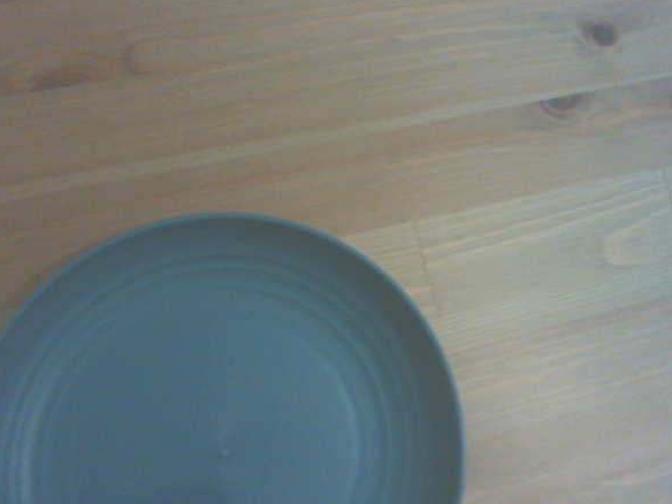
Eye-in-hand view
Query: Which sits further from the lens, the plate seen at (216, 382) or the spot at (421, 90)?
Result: I think the spot at (421, 90).
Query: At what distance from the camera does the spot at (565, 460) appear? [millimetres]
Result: Its depth is about 319 millimetres.
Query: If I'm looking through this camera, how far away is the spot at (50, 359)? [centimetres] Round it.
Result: 28 centimetres, roughly.
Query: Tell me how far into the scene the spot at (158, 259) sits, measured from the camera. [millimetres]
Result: 298 millimetres.
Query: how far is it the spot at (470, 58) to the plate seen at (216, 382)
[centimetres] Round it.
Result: The distance is about 20 centimetres.
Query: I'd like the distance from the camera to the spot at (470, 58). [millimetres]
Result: Estimated at 351 millimetres.
